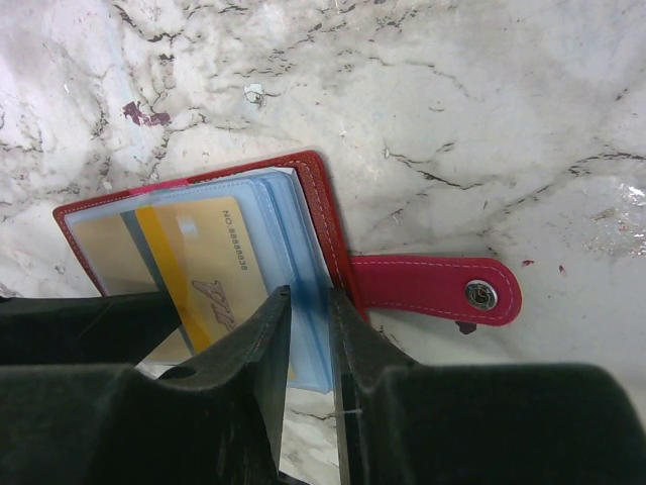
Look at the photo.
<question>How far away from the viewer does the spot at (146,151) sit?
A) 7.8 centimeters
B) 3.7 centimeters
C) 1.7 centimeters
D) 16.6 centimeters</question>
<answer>D) 16.6 centimeters</answer>
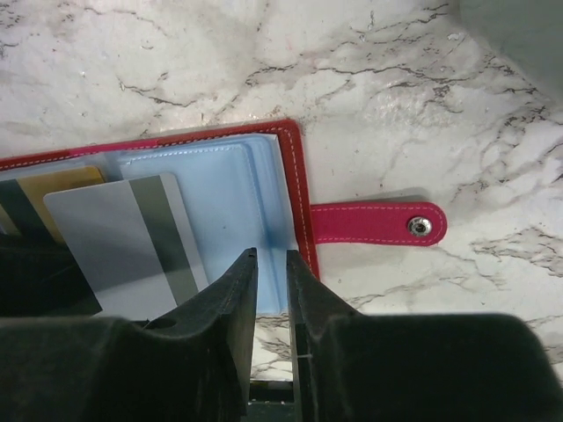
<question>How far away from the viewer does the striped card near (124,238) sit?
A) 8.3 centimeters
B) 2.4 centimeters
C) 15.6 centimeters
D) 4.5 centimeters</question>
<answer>C) 15.6 centimeters</answer>
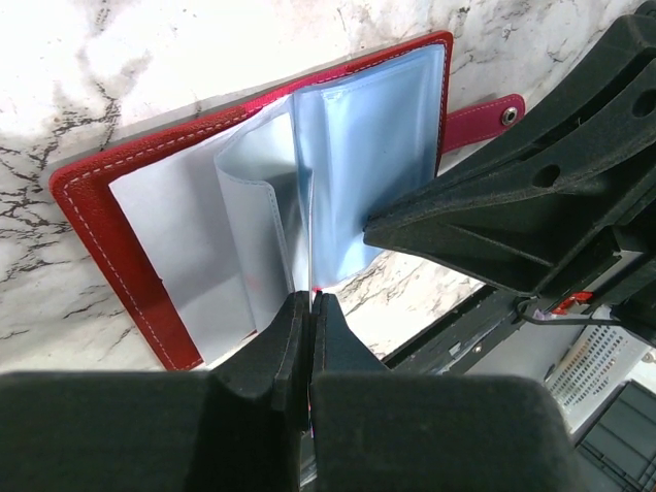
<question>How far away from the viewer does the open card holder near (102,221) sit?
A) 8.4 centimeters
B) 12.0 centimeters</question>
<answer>B) 12.0 centimeters</answer>
